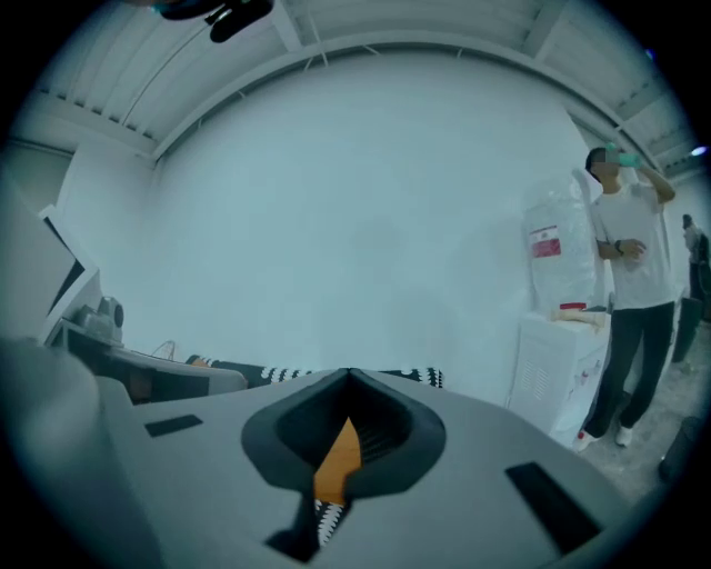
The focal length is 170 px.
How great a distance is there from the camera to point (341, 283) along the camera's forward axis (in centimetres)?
66.3

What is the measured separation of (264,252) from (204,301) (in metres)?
0.53

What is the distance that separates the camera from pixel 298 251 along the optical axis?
27.33 inches

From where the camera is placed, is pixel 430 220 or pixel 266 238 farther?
pixel 266 238

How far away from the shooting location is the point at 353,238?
653 mm

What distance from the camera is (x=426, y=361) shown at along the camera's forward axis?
61.1 centimetres

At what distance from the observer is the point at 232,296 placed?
761 millimetres

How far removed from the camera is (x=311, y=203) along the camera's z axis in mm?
684

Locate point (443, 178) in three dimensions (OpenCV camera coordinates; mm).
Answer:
(379, -455, 587)

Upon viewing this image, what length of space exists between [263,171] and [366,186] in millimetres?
570

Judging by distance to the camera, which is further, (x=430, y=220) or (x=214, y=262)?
(x=214, y=262)

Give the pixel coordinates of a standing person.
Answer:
(633, 257)

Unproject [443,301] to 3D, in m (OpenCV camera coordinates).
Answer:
(0.345, 0.059, 0.599)

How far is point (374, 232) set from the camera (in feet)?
2.10

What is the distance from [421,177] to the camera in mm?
603

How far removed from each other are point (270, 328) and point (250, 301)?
0.17 m

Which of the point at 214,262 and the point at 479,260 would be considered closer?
the point at 479,260

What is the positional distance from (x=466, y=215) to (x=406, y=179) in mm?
285
